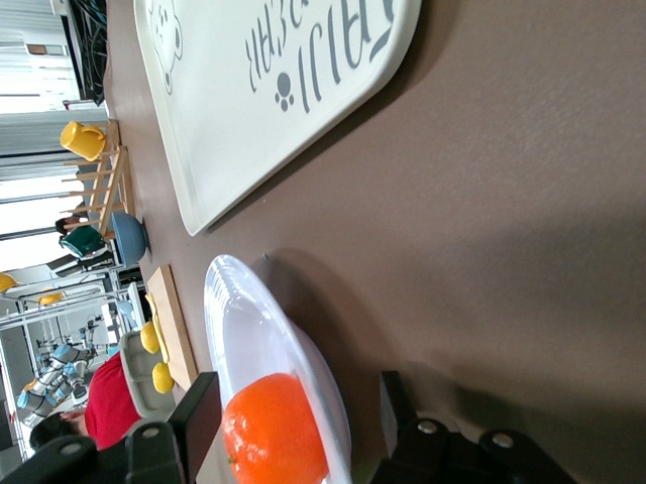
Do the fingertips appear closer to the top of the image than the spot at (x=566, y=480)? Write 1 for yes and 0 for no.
1

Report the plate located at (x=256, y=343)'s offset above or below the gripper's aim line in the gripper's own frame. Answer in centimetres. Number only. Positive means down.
3.3

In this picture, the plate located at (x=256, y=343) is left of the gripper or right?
left

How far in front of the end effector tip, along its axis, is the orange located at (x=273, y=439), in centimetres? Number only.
4.3

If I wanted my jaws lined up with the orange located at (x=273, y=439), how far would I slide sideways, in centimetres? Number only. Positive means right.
-1.7

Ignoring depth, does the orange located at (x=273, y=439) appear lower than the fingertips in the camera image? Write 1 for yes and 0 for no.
1

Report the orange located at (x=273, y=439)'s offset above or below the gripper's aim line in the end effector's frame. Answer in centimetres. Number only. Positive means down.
5.2

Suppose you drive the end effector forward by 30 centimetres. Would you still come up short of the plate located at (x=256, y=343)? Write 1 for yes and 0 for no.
0

